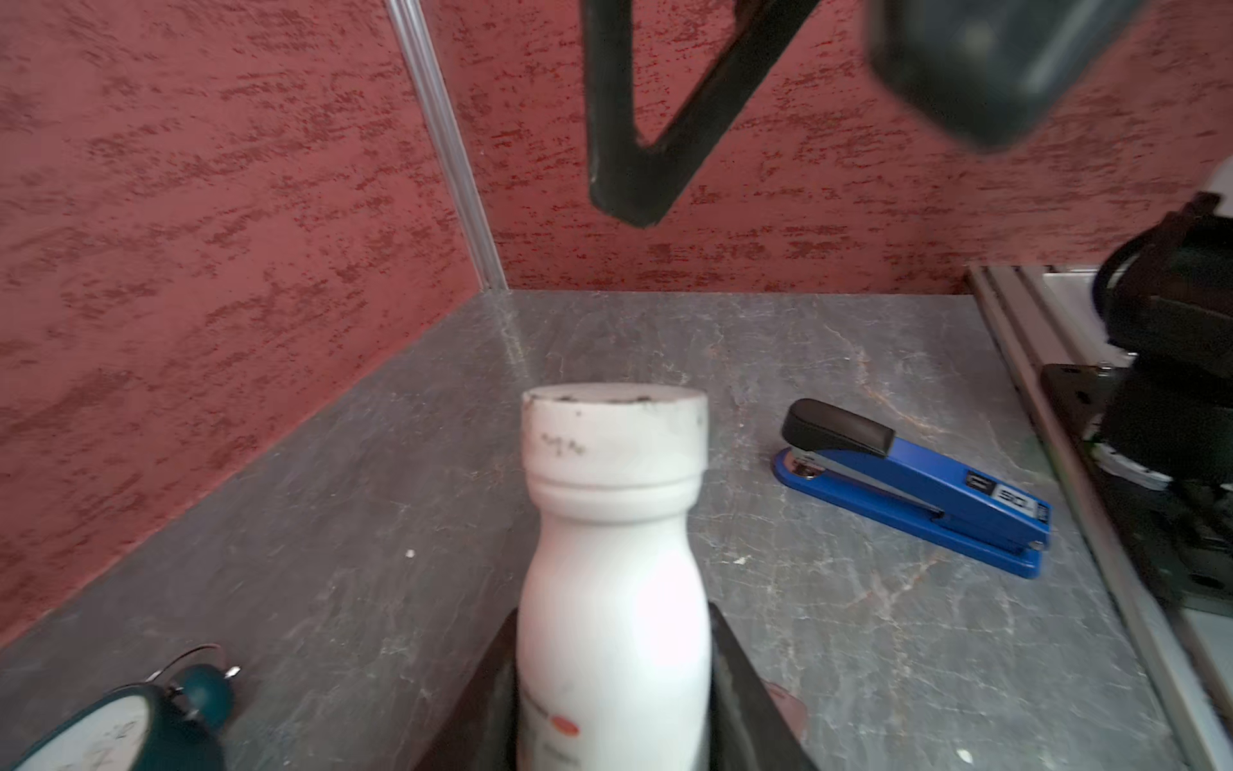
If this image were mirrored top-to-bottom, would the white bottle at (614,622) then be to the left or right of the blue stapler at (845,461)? Left
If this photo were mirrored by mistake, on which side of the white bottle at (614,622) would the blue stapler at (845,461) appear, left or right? Left
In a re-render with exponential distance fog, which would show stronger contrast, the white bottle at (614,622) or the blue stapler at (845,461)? The white bottle
